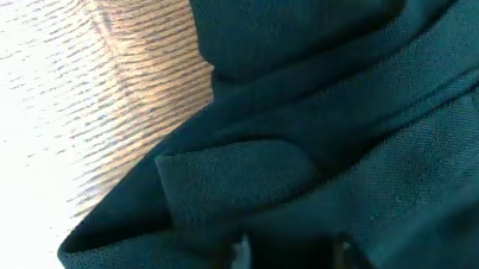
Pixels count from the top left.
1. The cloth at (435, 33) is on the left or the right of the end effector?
I'd say right.
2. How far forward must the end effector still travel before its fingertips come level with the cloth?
Close to 1.9 inches.
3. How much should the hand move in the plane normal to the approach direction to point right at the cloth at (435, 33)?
Move the gripper 1.7 inches to the right and 1.7 inches up.
